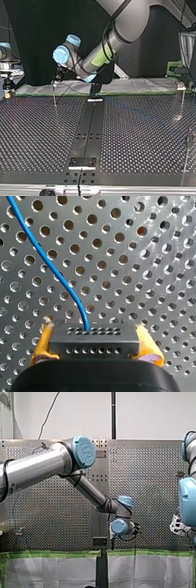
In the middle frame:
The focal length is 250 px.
So how far away from us is the black connector at [94, 341] in this picture? Answer: 0.107 metres
Of pixel [26, 314] and pixel [64, 345], which lies nearer to the camera? Answer: pixel [64, 345]
distance from camera to pixel [94, 206]? Answer: 0.202 metres
What depth does the camera see pixel [180, 225] at? Answer: 0.219 metres
Tell me how far it is between the black connector at [94, 341] and pixel [64, 345]. Answer: 0.013 metres
For the log: distance between pixel [180, 225] and pixel [26, 314]? Answer: 0.160 metres
Kindly provide the distance between pixel [94, 206] and pixel [174, 272]. Answer: 0.096 metres
